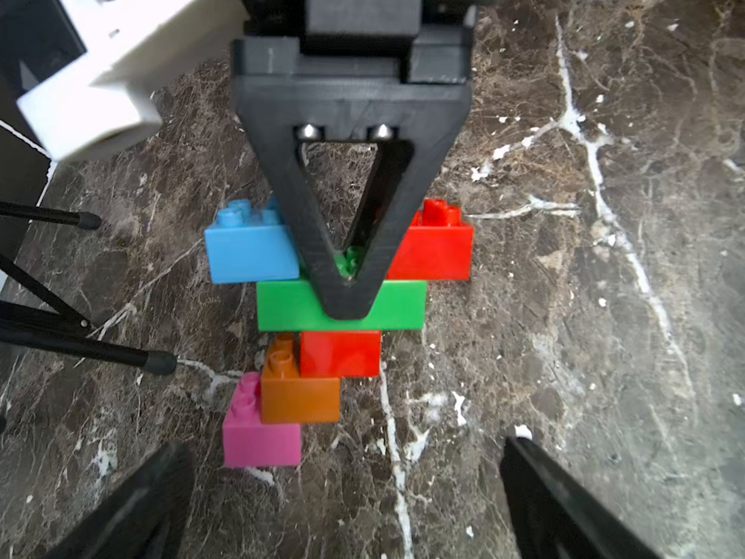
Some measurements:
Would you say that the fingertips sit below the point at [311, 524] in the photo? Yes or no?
no
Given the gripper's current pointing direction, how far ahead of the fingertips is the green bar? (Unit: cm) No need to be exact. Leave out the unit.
5
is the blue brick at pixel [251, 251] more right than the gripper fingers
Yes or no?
no
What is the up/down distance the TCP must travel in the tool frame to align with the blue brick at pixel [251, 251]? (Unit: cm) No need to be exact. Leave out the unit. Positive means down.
-3
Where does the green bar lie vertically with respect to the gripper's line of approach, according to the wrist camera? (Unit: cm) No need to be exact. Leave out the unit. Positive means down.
-1
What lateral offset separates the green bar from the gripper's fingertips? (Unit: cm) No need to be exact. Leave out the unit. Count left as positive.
2
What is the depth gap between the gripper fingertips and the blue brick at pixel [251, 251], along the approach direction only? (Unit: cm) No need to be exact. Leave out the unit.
5
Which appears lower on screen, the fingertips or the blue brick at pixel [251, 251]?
the fingertips
